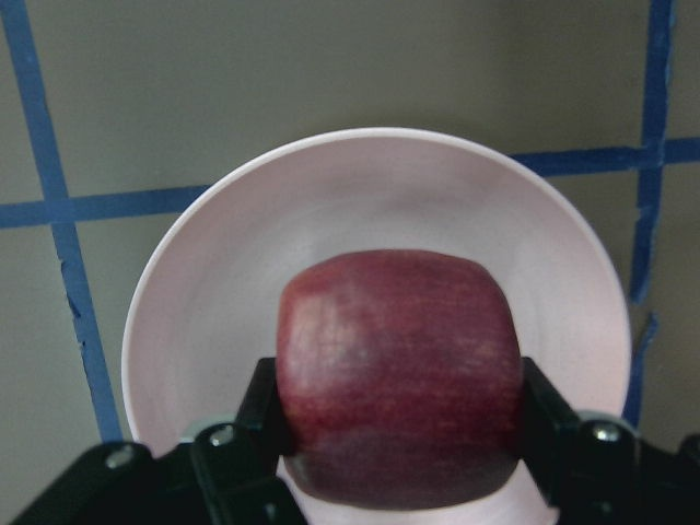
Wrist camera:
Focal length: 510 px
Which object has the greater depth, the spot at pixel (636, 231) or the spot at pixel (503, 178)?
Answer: spot at pixel (636, 231)
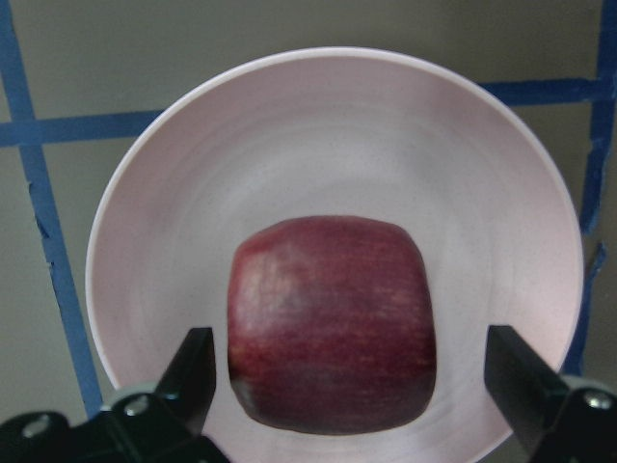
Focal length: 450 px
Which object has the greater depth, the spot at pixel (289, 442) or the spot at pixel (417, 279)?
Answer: spot at pixel (289, 442)
